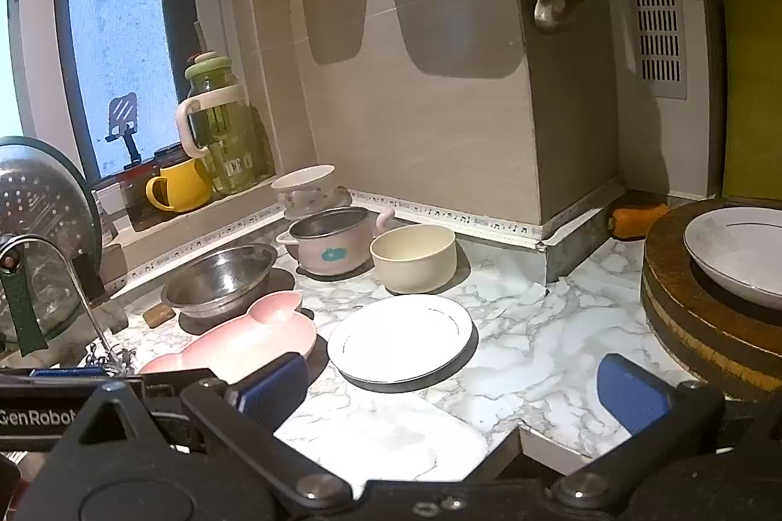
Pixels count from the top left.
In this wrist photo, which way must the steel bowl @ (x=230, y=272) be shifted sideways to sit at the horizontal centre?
Right

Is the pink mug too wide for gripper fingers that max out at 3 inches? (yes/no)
Yes

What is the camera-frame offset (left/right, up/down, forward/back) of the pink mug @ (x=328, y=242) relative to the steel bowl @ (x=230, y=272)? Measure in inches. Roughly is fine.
Right 7 inches, then up 2 inches, then back 2 inches

